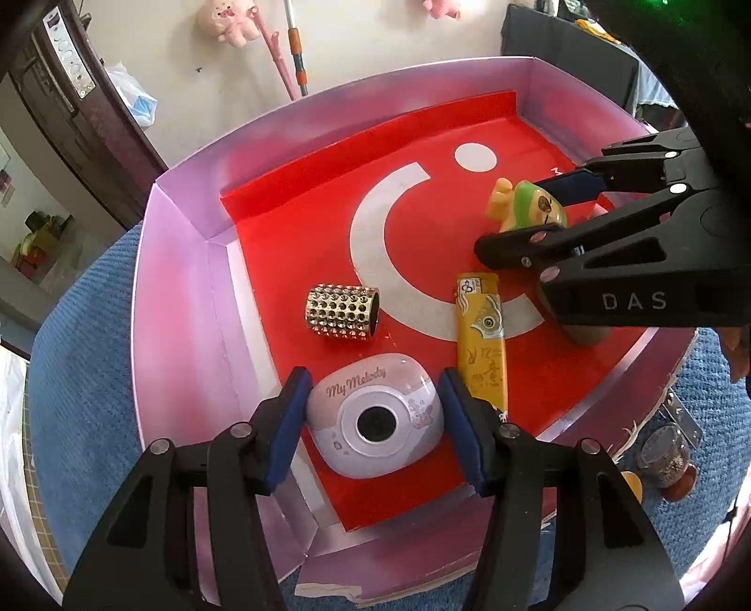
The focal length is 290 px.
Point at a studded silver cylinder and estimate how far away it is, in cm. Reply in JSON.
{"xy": [345, 312], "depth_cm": 12.5}
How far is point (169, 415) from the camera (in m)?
0.081
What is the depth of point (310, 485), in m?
0.114
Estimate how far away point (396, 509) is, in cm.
10.2
